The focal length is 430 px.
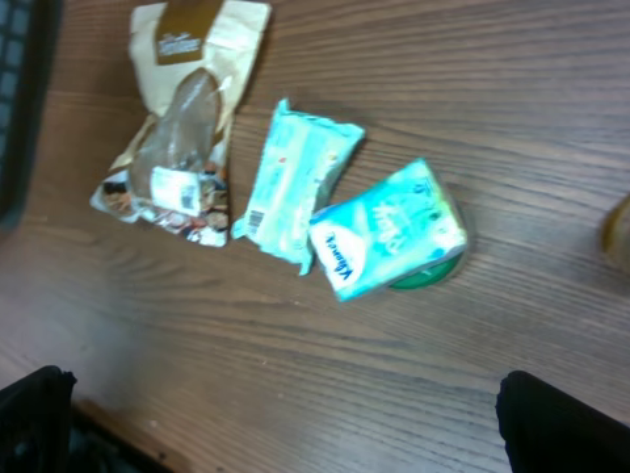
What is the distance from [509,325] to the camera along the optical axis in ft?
0.98

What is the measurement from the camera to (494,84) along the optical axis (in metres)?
0.31

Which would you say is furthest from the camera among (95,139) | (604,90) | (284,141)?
(95,139)

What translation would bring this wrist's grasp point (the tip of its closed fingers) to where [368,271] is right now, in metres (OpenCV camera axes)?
(0.032, -0.016, 0.132)

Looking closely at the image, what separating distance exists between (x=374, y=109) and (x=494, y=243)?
0.14 meters

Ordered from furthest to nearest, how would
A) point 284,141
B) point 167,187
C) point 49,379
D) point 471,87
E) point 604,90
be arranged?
1. point 167,187
2. point 284,141
3. point 471,87
4. point 604,90
5. point 49,379

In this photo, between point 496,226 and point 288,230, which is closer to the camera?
point 496,226

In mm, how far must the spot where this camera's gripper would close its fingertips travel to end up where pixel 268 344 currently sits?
293

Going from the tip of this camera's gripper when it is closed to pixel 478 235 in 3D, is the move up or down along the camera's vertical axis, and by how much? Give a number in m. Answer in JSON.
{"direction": "up", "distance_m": 0.035}

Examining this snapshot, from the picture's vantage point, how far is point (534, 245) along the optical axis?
11.53 inches

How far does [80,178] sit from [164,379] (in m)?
0.26

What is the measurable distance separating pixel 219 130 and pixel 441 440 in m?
0.32

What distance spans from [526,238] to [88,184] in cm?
45.9

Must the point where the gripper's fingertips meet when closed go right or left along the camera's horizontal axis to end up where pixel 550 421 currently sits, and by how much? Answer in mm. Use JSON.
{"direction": "right", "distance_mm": 47}

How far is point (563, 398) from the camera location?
0.08 meters

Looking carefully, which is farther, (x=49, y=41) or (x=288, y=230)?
(x=49, y=41)

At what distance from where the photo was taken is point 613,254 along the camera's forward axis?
244 mm

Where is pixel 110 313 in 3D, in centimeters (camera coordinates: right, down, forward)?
(-23.0, 8.6, 46.7)

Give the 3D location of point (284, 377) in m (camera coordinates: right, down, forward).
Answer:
(-0.027, 0.123, 0.371)

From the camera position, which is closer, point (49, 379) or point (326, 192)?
point (49, 379)

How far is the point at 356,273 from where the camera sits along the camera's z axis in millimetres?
229

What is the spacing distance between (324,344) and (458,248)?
17.5cm

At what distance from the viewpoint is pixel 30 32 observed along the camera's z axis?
48.4 centimetres

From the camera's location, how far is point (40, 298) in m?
0.52

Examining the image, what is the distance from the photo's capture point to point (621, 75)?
275mm

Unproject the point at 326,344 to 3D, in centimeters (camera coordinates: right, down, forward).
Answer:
(0.9, 9.0, 35.5)

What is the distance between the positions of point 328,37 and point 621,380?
12.87 inches
